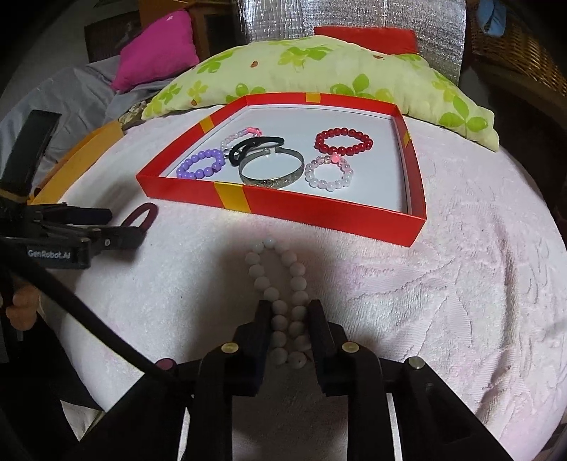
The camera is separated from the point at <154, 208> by 18.9 centimeters.
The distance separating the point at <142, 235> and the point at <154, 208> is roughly 3.7 centimeters.
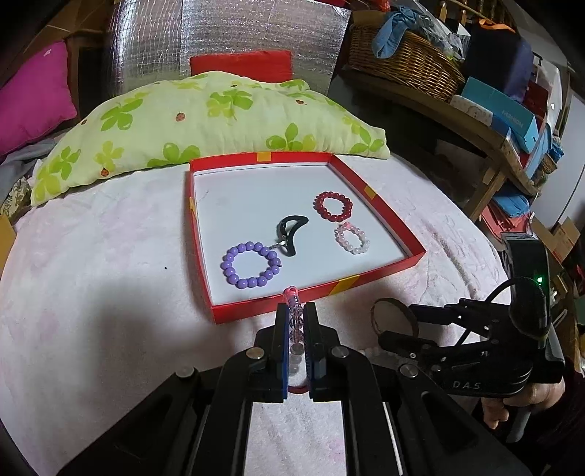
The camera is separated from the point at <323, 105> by 44.7 centimeters.
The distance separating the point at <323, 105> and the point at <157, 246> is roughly 46.5 centimeters.
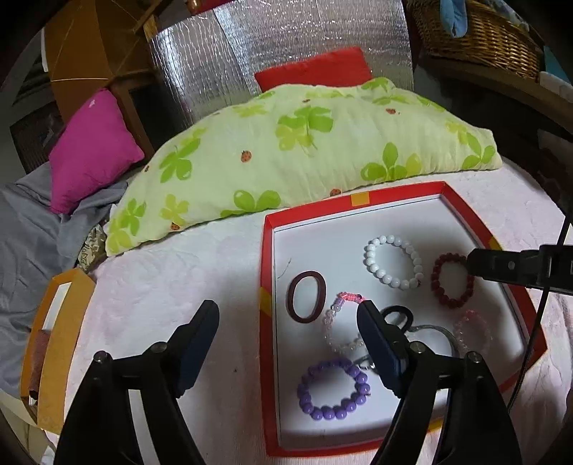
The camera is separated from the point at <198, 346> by 8.5 centimeters.
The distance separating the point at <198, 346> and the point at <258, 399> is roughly 11.8 centimeters.
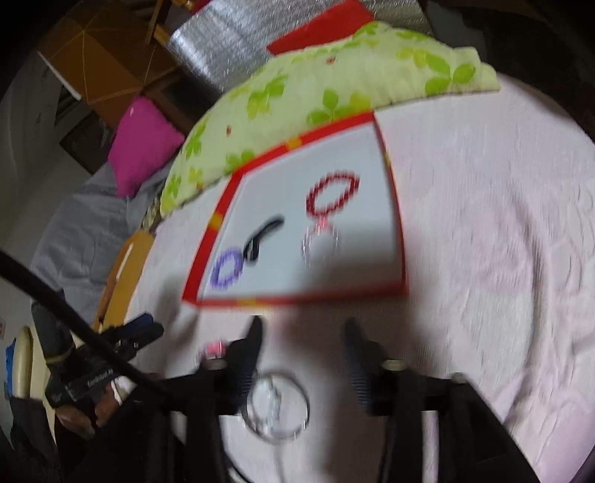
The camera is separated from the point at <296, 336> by 19.5 centimeters.
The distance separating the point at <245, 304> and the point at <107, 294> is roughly 61.6 centimeters.
